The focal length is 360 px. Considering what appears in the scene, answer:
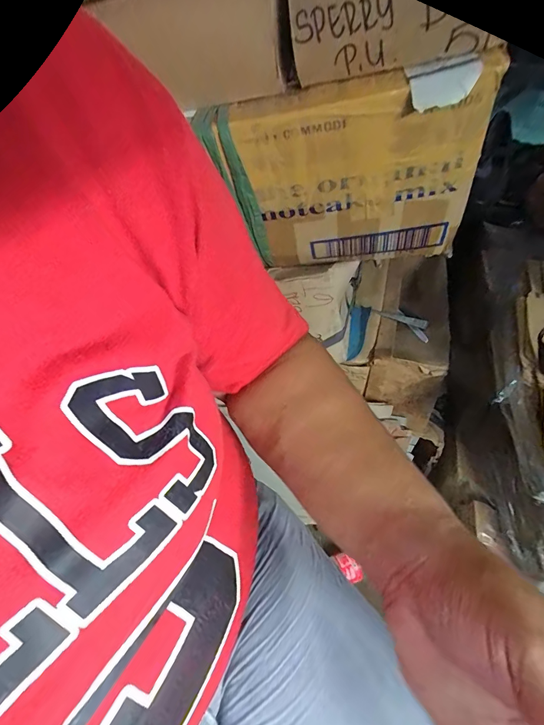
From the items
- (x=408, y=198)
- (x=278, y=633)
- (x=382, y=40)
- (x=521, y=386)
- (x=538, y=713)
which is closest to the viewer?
(x=538, y=713)

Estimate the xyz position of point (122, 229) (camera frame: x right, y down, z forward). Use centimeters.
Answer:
(-6.3, -5.6, 15.3)

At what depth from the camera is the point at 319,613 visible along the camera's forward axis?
0.871 feet

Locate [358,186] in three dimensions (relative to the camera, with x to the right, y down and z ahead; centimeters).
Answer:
(9.0, -18.4, 37.7)

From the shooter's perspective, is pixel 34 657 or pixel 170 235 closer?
pixel 34 657

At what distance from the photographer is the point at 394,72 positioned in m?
0.313

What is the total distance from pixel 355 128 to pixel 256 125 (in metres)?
0.090

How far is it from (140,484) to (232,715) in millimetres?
216

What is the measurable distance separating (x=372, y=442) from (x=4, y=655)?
0.615 ft

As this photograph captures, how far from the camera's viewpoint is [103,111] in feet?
0.461

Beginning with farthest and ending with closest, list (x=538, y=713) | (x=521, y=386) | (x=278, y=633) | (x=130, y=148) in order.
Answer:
(x=521, y=386)
(x=278, y=633)
(x=130, y=148)
(x=538, y=713)

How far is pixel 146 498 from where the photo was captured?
0.146 m

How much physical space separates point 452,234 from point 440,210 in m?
0.050

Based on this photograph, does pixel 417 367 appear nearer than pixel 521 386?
No

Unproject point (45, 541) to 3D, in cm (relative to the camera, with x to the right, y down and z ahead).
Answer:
(-7.9, 6.3, 12.6)

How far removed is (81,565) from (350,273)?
17.57 inches

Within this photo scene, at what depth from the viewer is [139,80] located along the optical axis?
0.505ft

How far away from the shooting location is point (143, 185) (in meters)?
0.154

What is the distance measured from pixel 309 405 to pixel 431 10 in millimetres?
304

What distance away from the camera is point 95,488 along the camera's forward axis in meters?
0.136

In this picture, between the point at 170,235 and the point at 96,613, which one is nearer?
the point at 96,613

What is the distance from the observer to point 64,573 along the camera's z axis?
4.98 inches

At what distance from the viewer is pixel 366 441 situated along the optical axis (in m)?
0.223
